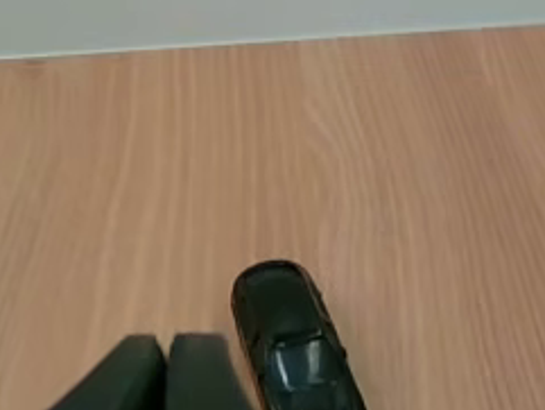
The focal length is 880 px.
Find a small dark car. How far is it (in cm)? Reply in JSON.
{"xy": [313, 399], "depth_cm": 24.4}
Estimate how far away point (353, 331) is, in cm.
28.5
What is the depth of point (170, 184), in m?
0.352
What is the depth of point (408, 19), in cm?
43.5
